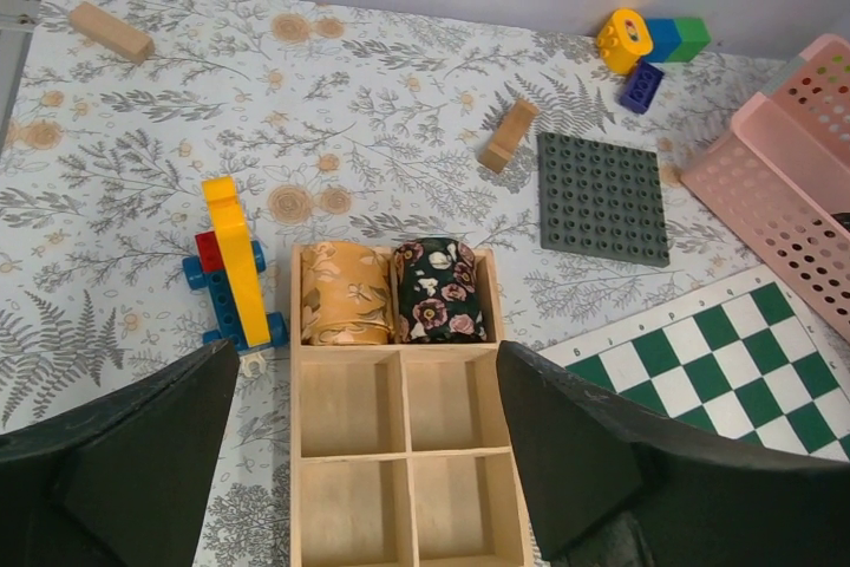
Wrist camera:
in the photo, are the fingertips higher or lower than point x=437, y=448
higher
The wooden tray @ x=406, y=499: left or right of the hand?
right
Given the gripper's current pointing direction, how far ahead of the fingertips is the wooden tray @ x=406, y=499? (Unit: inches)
1.2 in
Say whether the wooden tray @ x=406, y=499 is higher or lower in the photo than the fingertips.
lower
